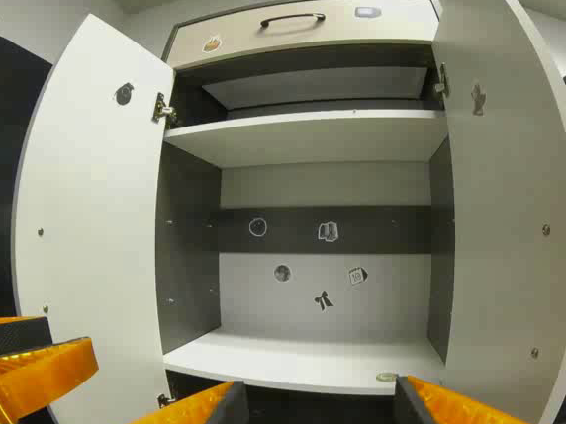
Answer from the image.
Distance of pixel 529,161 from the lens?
Roughly 18.9 centimeters
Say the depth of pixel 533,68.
Roughly 15.6 centimeters
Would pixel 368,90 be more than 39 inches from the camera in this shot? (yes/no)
No
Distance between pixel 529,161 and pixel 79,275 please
Roughly 49.8 centimeters
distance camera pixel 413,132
Roughly 50.3 centimeters
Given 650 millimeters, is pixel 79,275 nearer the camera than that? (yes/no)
Yes
